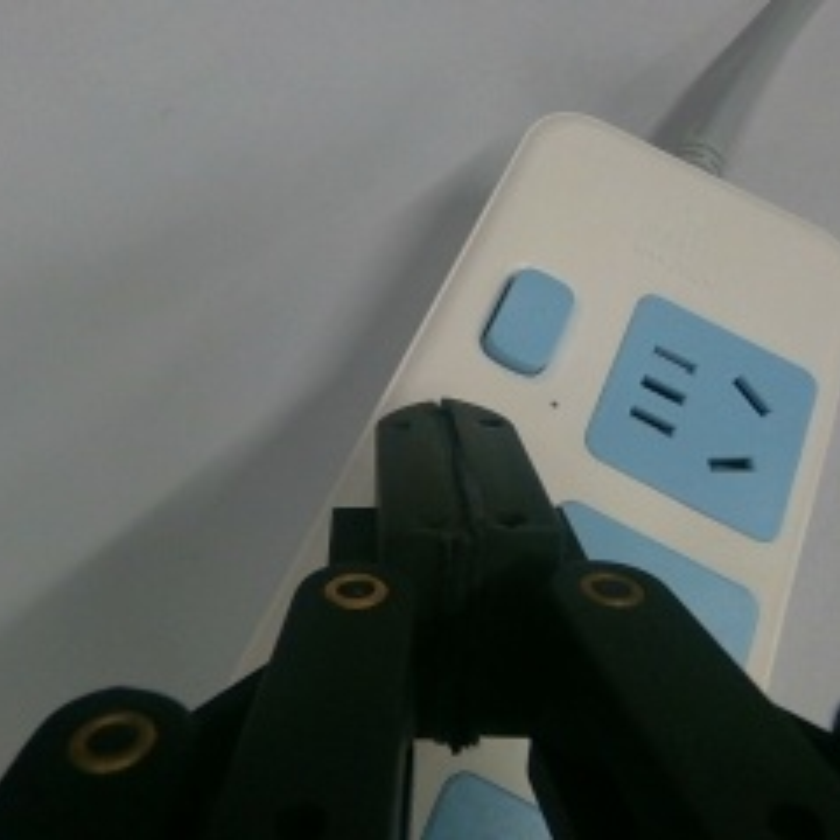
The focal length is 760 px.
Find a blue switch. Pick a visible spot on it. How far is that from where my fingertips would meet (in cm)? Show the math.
Where the fingertips would meet: pixel (432, 470), depth ≈ 11.4 cm
Blue switch: pixel (530, 320), depth ≈ 12.5 cm
Forward = object depth - fingertip depth = 12.5 - 11.4 = 1.1 cm
Right of the fingertips ≈ 1.7 cm
Down from the fingertips ≈ -2.4 cm
Total distance = sqrt(forward^2 + right^2 + down^2) = sqrt(1.1^2 + 1.7^2 + (-2.4)^2) = 3.1 cm
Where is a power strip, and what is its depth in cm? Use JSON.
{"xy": [642, 320], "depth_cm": 13.0}
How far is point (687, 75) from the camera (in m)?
0.195
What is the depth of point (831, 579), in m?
0.151
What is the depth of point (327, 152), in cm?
17.0
